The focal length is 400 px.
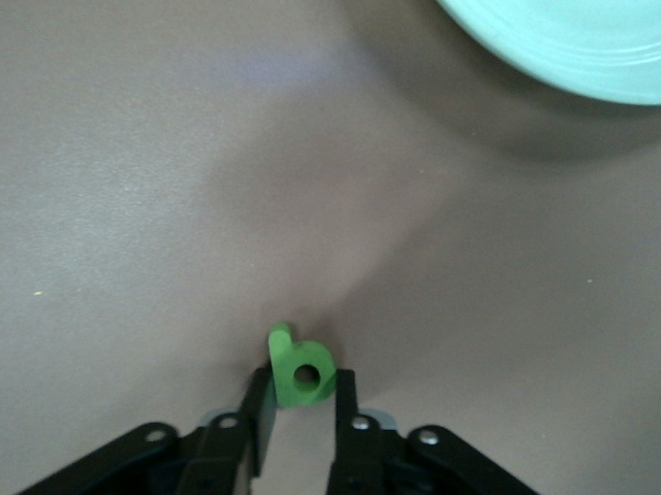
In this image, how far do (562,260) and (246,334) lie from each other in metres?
0.13

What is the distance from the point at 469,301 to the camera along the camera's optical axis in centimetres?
16.3

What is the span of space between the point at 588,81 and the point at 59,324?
0.671 ft

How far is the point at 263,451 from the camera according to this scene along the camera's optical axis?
0.14 m

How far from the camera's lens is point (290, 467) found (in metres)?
0.17

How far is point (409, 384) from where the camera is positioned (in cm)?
16.7

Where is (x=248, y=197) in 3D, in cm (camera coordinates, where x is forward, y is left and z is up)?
(14.7, 3.1, 1.9)

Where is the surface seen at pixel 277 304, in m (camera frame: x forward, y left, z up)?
(0.156, 0.022, -0.022)

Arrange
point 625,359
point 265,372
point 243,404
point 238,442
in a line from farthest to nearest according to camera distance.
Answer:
1. point 625,359
2. point 265,372
3. point 243,404
4. point 238,442

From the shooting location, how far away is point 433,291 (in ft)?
0.53

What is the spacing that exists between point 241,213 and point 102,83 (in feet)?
0.21

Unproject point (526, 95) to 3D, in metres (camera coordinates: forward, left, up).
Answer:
(0.148, -0.072, 0.057)

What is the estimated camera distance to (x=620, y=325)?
0.17m

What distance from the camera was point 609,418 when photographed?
0.589ft

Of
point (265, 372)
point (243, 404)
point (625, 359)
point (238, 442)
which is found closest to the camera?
point (238, 442)

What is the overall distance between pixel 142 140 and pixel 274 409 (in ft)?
0.37

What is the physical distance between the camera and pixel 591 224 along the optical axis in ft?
0.53

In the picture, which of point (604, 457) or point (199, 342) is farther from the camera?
point (604, 457)

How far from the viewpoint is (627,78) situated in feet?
0.45

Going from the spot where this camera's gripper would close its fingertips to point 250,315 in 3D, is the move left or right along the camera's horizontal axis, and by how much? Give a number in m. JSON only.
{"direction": "left", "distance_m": 0.021}

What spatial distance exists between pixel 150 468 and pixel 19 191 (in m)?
0.11

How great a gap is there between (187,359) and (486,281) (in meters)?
0.12

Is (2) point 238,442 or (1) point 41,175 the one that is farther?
(1) point 41,175

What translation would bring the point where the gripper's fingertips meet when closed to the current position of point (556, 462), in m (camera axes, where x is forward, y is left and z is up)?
(0.018, -0.113, -0.038)

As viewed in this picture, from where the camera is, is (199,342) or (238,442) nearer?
(238,442)

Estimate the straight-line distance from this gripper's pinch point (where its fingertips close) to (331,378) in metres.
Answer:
0.02

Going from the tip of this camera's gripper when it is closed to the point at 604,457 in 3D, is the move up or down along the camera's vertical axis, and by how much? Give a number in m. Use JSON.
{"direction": "down", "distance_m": 0.037}
